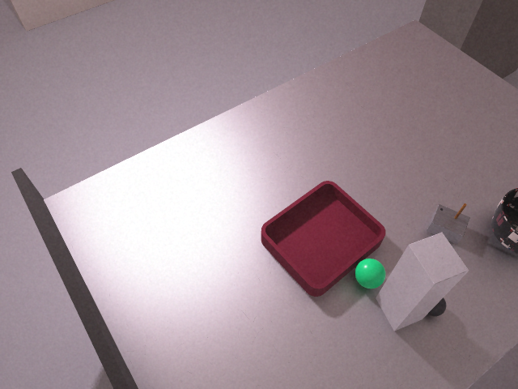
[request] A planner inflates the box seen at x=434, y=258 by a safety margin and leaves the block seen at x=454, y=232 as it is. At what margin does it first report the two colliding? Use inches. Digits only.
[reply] 5.7
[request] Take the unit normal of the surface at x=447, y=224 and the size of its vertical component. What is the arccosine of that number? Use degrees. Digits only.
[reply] 1
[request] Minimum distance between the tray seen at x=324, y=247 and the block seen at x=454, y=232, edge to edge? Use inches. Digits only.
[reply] 4.0
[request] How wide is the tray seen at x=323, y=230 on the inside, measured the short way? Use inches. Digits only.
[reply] 6.3
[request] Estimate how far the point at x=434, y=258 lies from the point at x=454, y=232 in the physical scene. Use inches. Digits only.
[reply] 10.8
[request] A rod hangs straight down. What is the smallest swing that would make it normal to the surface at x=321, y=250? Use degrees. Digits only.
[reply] 0
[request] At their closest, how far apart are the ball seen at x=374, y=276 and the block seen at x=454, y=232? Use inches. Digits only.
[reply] 5.9
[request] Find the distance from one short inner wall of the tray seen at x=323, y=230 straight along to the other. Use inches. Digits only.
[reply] 7.4
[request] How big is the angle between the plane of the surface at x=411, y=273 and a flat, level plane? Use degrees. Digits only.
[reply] 90
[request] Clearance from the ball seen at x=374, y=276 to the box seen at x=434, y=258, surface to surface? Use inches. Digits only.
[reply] 0.4
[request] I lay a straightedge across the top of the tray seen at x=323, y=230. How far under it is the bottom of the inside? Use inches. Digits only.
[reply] 1.2
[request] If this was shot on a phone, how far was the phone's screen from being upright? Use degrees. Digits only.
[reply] 56
